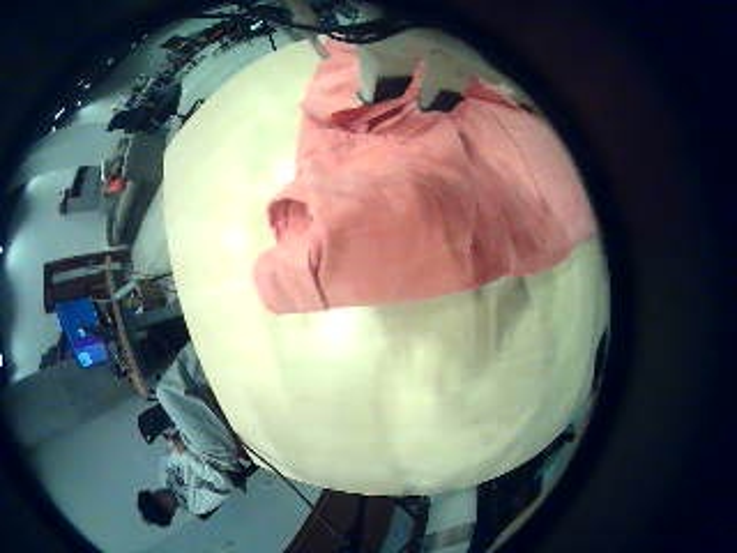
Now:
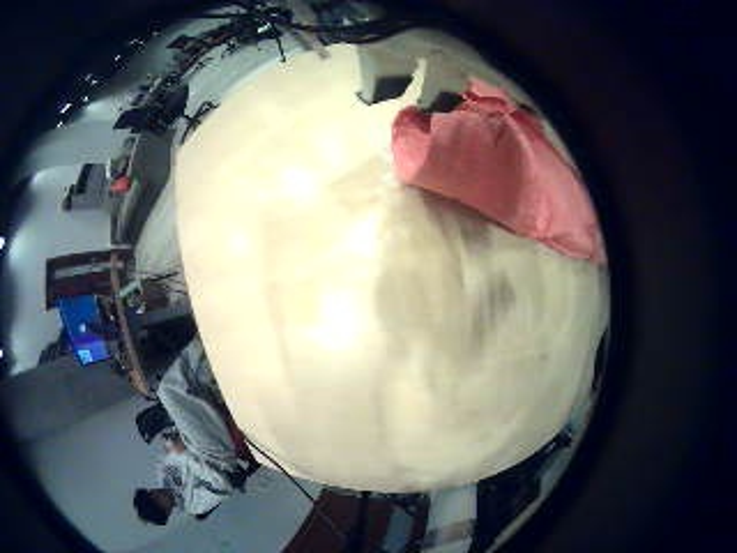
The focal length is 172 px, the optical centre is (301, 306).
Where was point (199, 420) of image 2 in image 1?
[199, 420]
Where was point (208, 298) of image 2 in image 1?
[200, 299]
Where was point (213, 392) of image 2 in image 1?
[212, 393]
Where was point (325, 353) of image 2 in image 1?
[320, 356]
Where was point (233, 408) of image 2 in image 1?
[228, 411]
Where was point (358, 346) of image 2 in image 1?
[354, 349]
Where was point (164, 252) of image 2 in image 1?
[161, 252]
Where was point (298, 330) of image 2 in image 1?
[291, 332]
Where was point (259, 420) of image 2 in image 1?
[254, 422]
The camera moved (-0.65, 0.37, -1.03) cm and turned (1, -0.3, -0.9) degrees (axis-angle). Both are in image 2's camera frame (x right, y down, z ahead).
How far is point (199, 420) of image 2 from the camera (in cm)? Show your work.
Match in image 1: (199, 420)
Lens distortion: too large to triangulate
Estimated depth ≈ 68.5 cm
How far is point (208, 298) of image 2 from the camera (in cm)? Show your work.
Match in image 1: (200, 299)
Lens distortion: too large to triangulate
Estimated depth ≈ 25.8 cm
